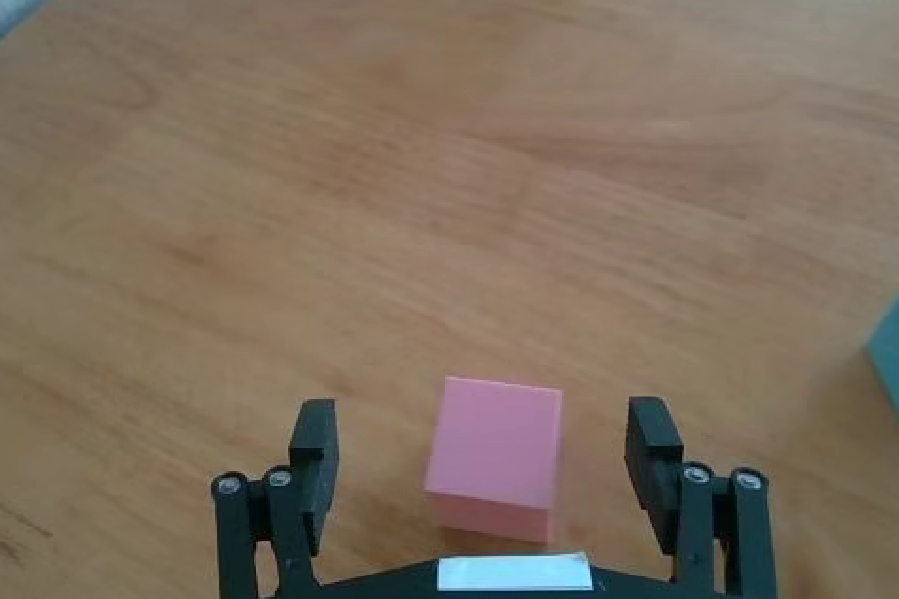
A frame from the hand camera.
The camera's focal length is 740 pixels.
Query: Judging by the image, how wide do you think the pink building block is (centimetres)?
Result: ~3.0 centimetres
